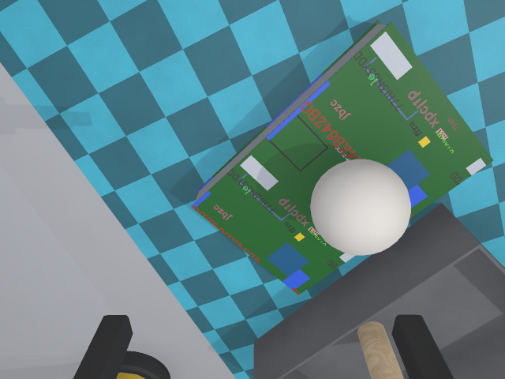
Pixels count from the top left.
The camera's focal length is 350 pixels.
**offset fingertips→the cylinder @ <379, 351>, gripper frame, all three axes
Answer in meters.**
0.119 metres right, 0.213 metres down, 0.152 metres forward

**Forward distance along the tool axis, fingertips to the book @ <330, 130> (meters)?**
about 0.168 metres

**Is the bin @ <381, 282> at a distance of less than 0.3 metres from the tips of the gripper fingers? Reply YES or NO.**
YES

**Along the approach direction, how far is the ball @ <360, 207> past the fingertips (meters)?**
about 0.106 metres

